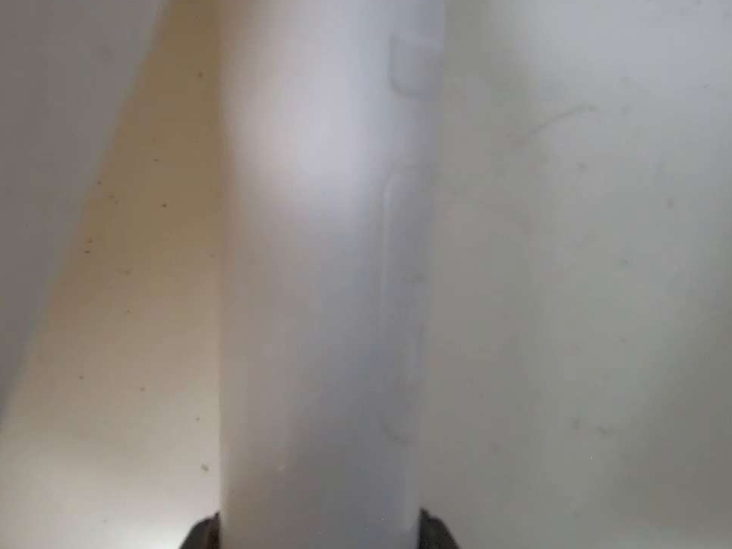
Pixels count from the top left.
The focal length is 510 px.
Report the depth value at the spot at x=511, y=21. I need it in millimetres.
97 millimetres
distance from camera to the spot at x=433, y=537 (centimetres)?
8.7 centimetres
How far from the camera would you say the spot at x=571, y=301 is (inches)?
4.1 inches
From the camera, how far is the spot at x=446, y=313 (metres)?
0.105 metres
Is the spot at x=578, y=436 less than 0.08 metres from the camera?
no
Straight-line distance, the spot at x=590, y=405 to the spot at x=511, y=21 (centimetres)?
7.1 centimetres
